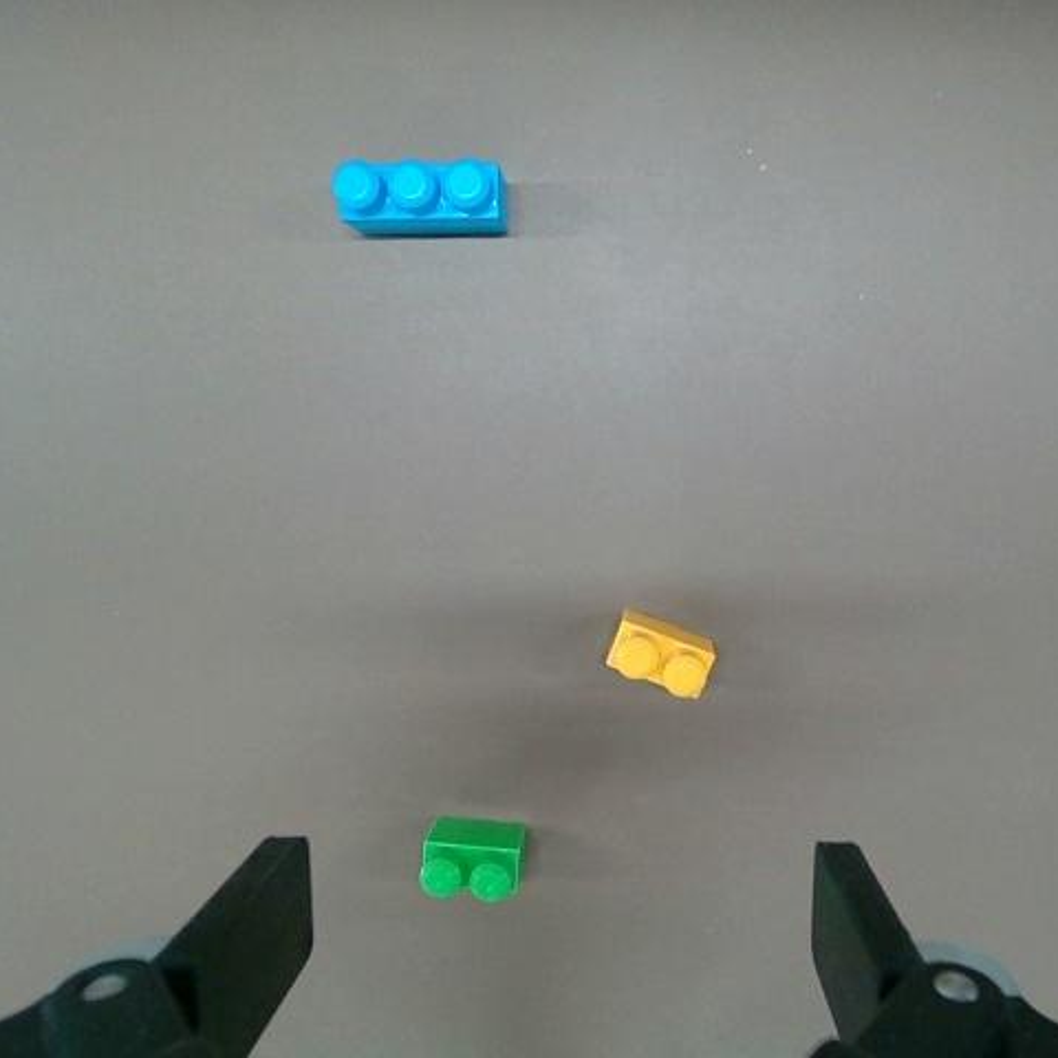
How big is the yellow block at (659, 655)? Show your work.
Real size ~ 6.0 cm
Endpoints: (615, 639), (709, 673)
Apparent size = sqrt((709 - 615)**2 + (673 - 639)**2) = 100 px
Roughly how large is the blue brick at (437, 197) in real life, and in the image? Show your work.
Real size ~ 9.6 cm
Endpoints: (336, 197), (505, 197)
Apparent size = 505 - 336 = 169 px
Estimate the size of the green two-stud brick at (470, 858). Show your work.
Real size ~ 6.2 cm
Endpoints: (423, 855), (520, 863)
Apparent size = sqrt((520 - 423)**2 + (863 - 855)**2) = 97 px
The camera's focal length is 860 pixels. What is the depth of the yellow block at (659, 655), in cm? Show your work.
Depth = focal length * real size / apparent size = 860 * 6.0 / 100 = 51.6 cm
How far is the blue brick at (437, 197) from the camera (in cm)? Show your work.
Depth = focal length * real size / apparent size = 860 * 9.6 / 169 = 48.9 cm
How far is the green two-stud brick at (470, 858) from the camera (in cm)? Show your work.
Depth = focal length * real size / apparent size = 860 * 6.2 / 97 = 55.0 cm
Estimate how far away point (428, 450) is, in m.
0.55
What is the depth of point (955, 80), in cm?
52.0
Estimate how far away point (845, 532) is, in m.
0.56
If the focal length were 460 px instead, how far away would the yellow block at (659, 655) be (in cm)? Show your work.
Depth = focal length * real size / apparent size = 460 * 6.0 / 100 = 27.6 cm
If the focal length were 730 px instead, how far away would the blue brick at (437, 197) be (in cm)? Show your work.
Depth = focal length * real size / apparent size = 730 * 9.6 / 169 = 41.5 cm
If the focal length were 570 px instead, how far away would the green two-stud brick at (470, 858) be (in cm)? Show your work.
Depth = focal length * real size / apparent size = 570 * 6.2 / 97 = 36.4 cm
